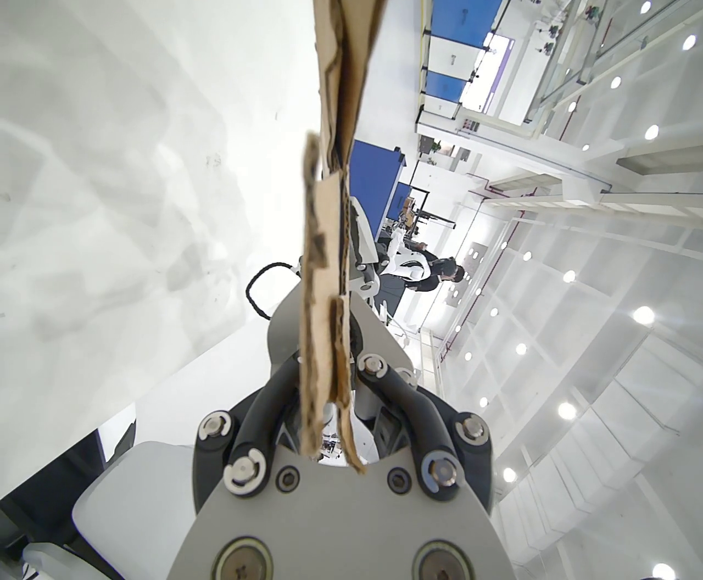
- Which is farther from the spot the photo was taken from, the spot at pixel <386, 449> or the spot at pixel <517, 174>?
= spot at pixel <517, 174>
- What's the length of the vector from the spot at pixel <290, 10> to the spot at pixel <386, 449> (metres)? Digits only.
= 0.5
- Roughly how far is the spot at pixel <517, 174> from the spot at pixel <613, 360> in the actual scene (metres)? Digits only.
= 5.0
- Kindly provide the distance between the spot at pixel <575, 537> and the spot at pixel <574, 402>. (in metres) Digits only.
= 2.0
